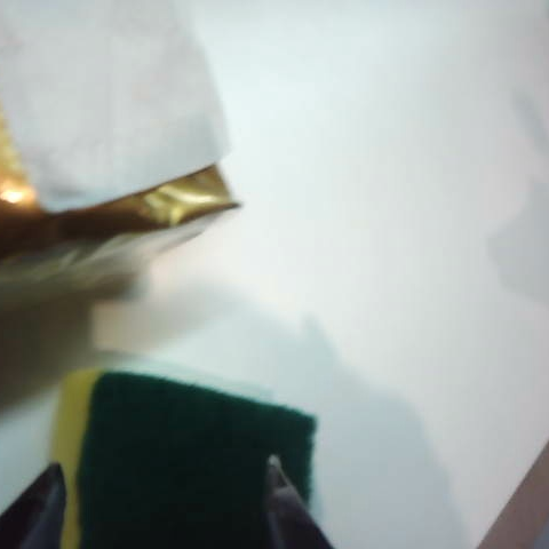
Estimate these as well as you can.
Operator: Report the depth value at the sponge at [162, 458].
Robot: 12.5cm
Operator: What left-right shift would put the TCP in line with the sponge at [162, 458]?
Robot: 0.3cm to the left
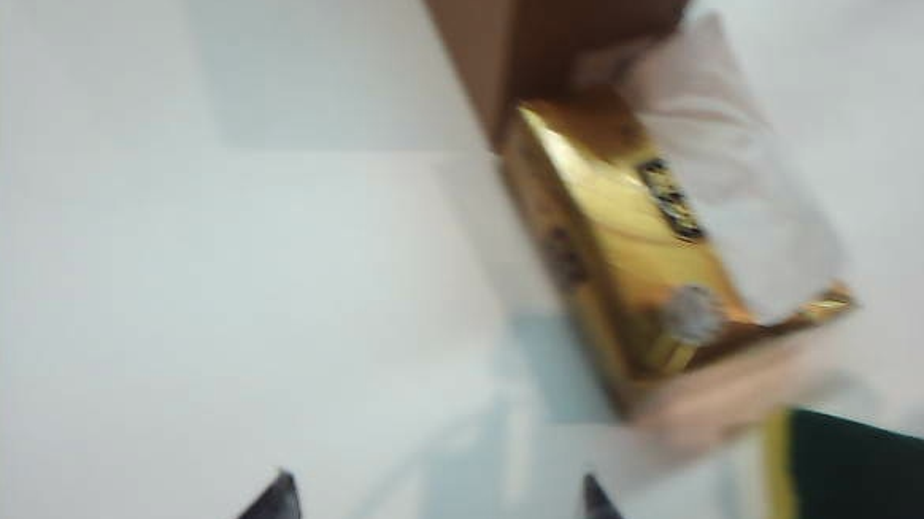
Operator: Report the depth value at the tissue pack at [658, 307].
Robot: 28.0cm
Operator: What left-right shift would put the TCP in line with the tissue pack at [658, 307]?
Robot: 6.6cm to the right
